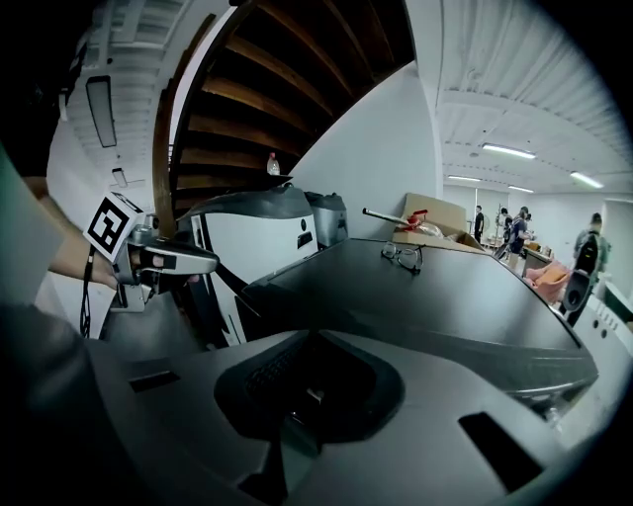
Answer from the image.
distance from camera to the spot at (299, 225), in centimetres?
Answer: ~60.9 cm
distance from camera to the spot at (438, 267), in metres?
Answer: ~0.303 m
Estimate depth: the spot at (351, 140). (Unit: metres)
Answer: ~1.239 m
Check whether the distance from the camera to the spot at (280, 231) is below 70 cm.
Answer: yes
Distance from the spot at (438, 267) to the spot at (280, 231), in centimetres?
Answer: ~48.8 cm
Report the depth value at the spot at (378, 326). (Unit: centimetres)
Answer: ~16.3 cm
